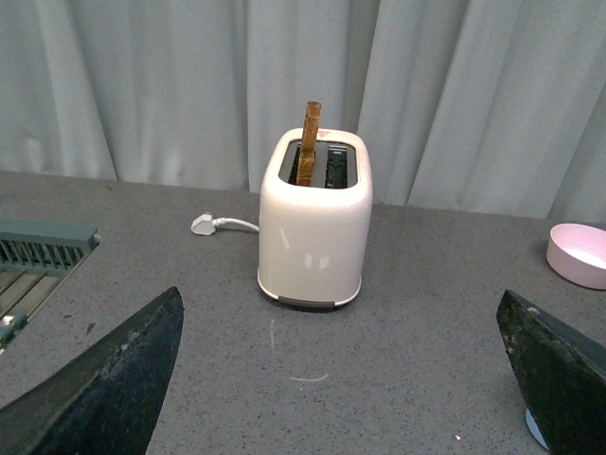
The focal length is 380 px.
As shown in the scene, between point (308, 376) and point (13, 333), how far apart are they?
1.147ft

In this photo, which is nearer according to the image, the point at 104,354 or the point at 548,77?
the point at 104,354

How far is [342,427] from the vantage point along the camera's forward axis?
35.6 cm

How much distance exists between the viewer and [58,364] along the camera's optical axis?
1.294 ft

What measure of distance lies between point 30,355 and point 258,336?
0.244 m

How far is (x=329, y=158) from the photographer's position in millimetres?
527

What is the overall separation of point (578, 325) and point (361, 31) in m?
0.520

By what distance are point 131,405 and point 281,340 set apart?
37.4 cm

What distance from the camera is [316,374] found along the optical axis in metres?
0.403

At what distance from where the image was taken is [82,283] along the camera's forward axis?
0.500m

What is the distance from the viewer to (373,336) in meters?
0.451

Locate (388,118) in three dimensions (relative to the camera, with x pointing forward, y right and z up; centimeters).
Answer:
(63.5, 14.5, 19.4)

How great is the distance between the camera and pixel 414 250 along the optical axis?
603mm

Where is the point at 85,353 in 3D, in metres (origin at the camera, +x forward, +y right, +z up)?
(0.073, -0.042, -0.023)

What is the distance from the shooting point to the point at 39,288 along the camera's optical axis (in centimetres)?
55.8

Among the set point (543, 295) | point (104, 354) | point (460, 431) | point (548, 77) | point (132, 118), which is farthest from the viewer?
point (132, 118)

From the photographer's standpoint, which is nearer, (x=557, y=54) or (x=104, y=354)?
(x=104, y=354)
